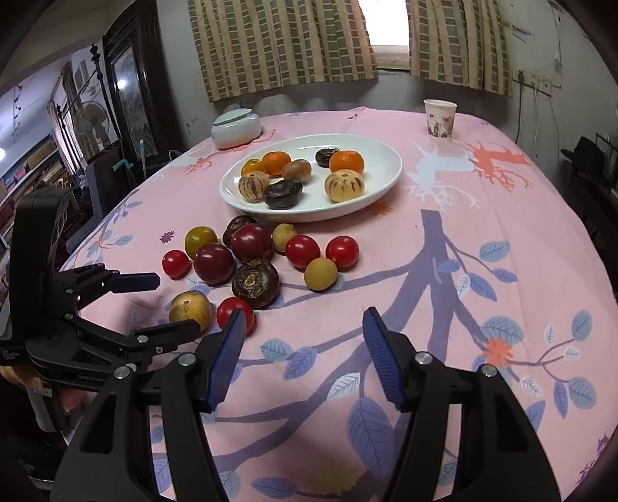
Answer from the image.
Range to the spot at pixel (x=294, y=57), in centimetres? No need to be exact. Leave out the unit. 80
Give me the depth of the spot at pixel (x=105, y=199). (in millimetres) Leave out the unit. 1392
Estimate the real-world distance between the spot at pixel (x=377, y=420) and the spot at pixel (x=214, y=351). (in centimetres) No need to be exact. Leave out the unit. 11
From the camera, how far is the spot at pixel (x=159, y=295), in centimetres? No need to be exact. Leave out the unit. 22
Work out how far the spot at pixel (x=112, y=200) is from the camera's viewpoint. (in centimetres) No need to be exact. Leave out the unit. 144
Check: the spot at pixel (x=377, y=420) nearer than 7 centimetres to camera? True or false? false
